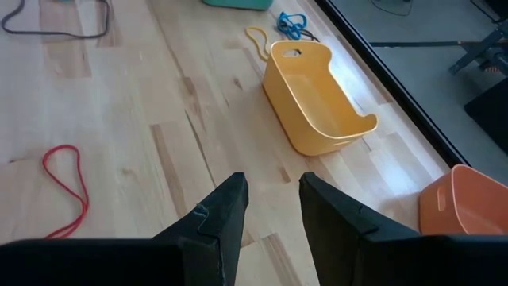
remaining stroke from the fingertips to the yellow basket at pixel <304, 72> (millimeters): 308
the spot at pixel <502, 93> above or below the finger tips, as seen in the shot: above
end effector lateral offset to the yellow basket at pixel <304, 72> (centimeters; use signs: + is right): 6.7
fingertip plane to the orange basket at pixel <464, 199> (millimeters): 197
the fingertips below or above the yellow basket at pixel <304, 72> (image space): below
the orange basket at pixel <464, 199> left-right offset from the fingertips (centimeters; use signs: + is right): 27.2
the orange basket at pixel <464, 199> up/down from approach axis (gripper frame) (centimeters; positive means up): -13.7
